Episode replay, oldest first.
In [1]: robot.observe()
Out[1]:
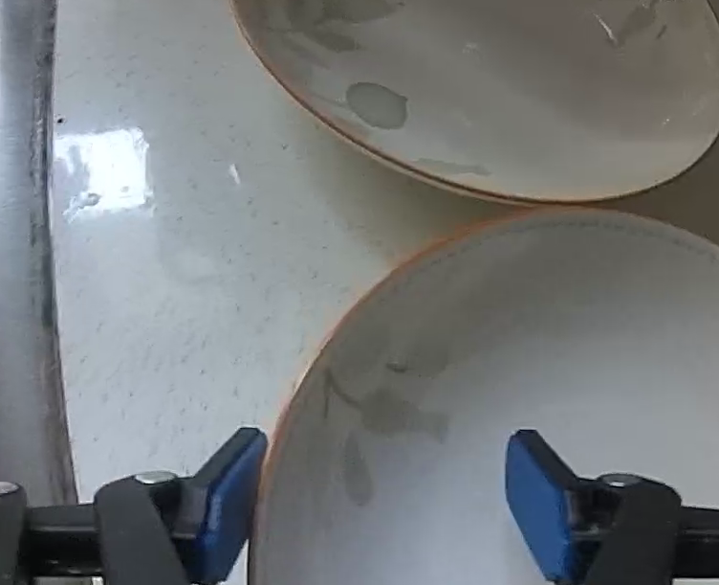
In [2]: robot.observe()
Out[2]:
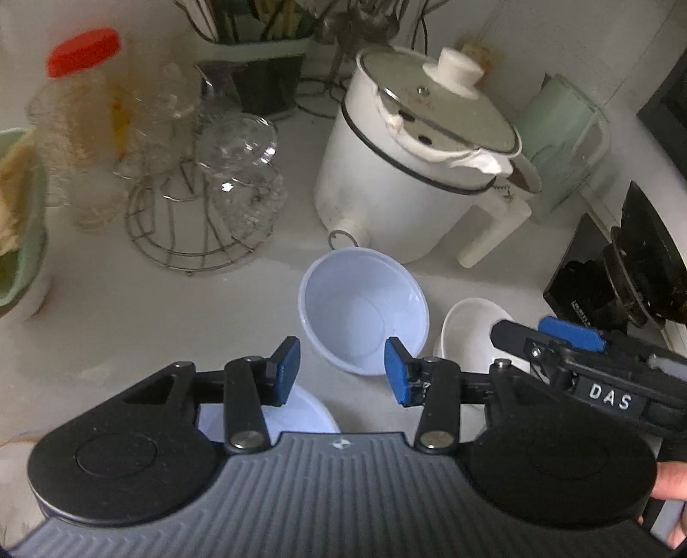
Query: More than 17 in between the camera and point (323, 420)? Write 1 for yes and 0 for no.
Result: 0
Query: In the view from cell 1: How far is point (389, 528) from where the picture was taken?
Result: 6.8 in
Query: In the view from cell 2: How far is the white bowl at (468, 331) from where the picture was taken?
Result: 13.4 in
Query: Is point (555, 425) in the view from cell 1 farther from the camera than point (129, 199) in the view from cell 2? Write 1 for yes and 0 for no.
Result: 0
